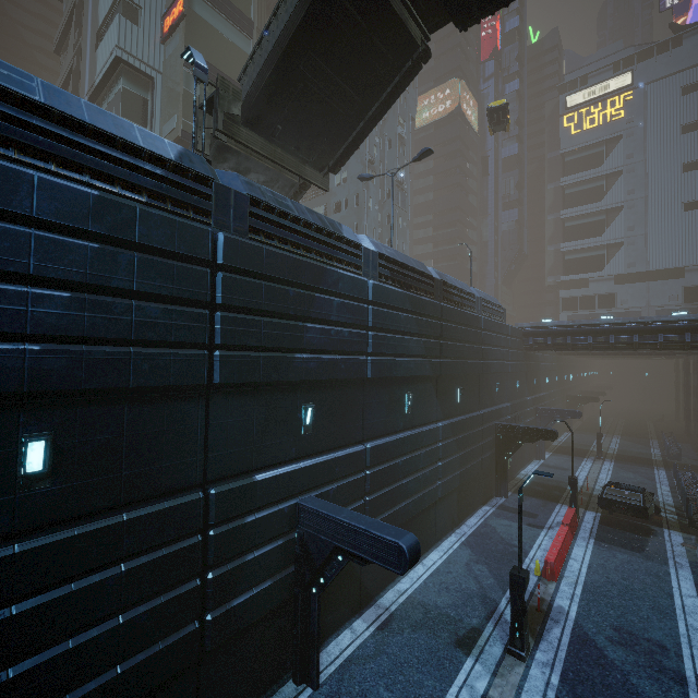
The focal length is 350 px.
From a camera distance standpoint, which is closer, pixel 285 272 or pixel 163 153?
pixel 163 153

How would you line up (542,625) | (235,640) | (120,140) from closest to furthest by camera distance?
(120,140) → (235,640) → (542,625)

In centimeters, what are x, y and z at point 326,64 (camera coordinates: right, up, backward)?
(-77, 980, -1204)

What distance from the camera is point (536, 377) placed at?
112 feet

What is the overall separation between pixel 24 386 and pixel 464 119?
72370 millimetres

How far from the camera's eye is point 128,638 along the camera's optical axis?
21.7 feet

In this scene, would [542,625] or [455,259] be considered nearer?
[542,625]

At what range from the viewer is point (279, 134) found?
1348 centimetres

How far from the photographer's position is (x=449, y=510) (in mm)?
18406

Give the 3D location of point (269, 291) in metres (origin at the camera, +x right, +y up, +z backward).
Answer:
(-2.10, 1.52, -9.26)

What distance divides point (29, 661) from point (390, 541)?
6503 mm

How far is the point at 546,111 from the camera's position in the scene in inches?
2677

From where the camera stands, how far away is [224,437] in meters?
8.43

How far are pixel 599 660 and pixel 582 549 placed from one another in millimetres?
7444

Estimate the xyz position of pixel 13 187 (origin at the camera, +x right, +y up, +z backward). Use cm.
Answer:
(-525, 254, -546)

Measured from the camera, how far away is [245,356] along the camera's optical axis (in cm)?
867

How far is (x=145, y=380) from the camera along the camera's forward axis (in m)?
6.90

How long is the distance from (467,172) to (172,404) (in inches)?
2624

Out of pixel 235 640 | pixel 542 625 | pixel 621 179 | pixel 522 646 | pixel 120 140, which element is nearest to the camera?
pixel 120 140

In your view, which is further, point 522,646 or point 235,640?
point 522,646

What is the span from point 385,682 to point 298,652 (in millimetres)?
2601

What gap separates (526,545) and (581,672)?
7.30 metres

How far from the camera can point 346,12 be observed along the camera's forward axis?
1098 centimetres
